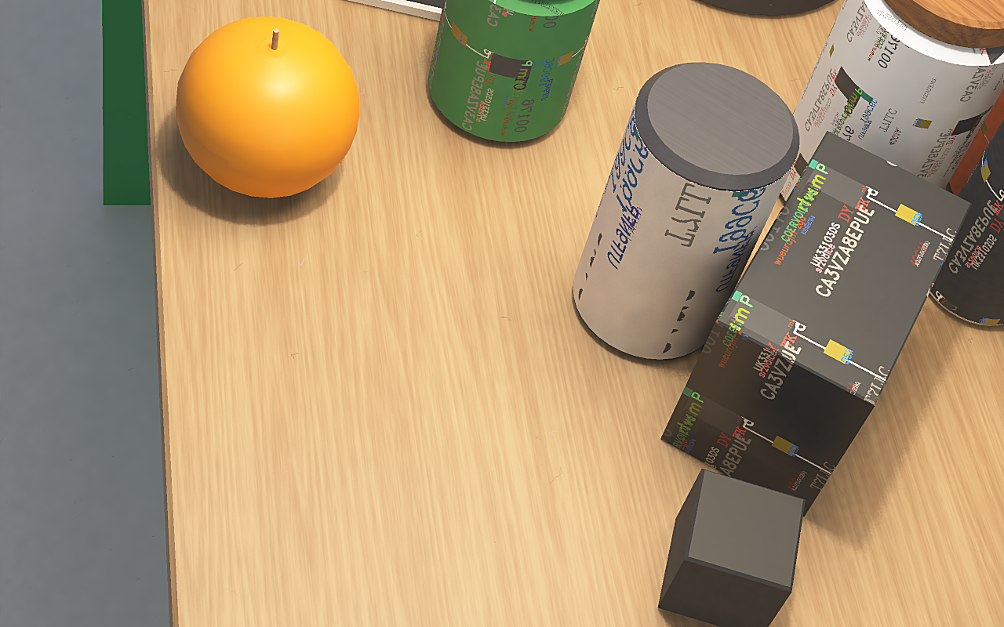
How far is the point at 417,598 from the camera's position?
26.23 inches

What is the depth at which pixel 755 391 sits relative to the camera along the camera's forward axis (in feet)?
2.228

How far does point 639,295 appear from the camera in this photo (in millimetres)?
717

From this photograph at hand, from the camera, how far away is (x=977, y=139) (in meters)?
0.813

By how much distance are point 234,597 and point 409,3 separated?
32.5cm

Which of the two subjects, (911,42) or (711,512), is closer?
(711,512)

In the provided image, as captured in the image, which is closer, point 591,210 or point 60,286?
point 591,210

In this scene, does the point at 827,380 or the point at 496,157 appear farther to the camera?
the point at 496,157

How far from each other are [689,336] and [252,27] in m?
0.225

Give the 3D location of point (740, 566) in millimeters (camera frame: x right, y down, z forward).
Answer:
(89, 94, 651)

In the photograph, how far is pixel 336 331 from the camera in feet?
2.404

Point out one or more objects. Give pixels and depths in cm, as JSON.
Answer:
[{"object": "can", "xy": [683, 208], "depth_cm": 67.0}, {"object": "box", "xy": [816, 321], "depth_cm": 67.0}]

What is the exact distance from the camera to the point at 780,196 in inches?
32.45

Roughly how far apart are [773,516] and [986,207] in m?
0.181

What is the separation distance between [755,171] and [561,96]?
0.521ft

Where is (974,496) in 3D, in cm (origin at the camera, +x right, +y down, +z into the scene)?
(20.0, 7.8, 74.1)

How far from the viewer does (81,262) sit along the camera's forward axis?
1805 millimetres

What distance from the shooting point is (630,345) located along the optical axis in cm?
74.2
